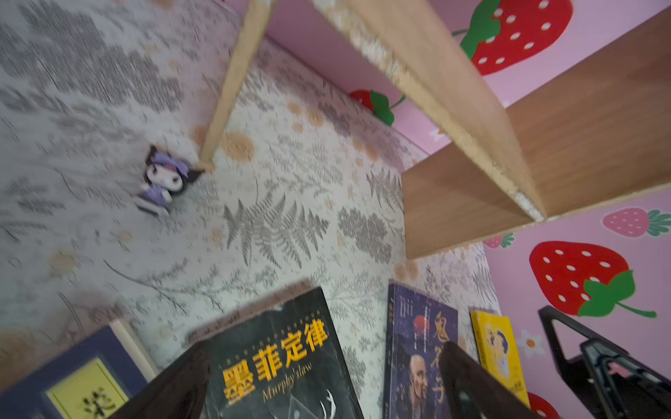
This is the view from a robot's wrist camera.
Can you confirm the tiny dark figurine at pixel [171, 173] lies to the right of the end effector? nope
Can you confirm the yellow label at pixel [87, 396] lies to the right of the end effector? nope
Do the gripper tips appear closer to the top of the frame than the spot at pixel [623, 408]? Yep.
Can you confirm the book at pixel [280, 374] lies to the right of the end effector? nope
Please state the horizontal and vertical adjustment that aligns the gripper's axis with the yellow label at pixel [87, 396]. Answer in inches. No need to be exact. In the end effector's frame, pointing the fingers straight at the yellow label at pixel [87, 396] calls for a shift of 6 inches left and 3 inches down.
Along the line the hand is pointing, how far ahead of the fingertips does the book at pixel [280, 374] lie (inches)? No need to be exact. Looks like 4 inches.
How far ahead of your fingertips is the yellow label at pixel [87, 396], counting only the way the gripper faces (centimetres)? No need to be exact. 3 centimetres along the approach axis.
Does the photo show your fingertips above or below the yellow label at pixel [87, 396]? The fingertips appear above the yellow label at pixel [87, 396] in the photo.
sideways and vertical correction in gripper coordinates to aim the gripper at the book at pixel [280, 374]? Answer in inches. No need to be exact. To line the gripper up with the book at pixel [280, 374] in its own frame, it should move 2 inches left and 6 inches down.
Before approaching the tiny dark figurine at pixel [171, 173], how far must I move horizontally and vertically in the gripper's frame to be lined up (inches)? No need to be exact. It's 6 inches left and 1 inch up in the gripper's frame.
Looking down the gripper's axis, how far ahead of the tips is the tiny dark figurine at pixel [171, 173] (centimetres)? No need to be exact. 16 centimetres more.
